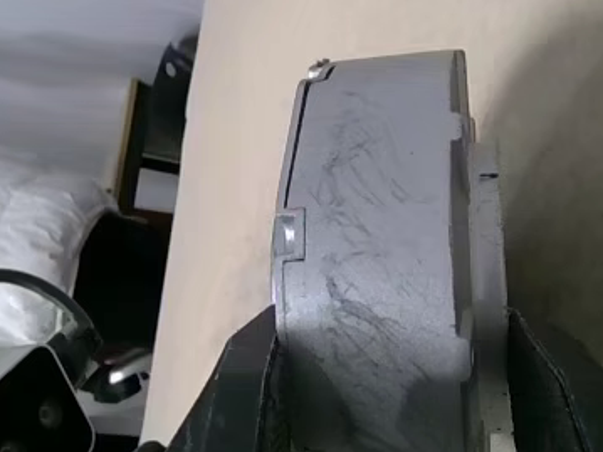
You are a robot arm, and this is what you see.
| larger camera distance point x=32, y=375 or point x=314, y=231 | point x=32, y=375 |
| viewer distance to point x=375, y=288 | 8.7 cm |
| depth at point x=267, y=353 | 8.2 cm |
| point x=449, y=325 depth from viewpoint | 8.4 cm |
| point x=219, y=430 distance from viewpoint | 7.2 cm |
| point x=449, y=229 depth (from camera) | 8.7 cm |
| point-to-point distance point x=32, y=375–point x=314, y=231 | 14.4 cm |
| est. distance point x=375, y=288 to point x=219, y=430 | 2.8 cm |
